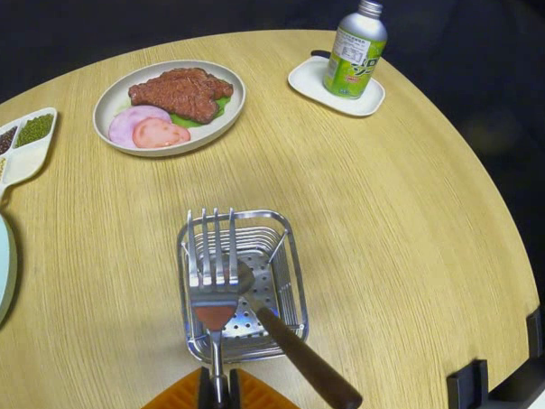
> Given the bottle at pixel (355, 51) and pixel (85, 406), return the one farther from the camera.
bottle at pixel (355, 51)
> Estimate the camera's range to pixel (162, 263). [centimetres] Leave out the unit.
27.9
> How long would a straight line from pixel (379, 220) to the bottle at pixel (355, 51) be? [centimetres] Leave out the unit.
25.8
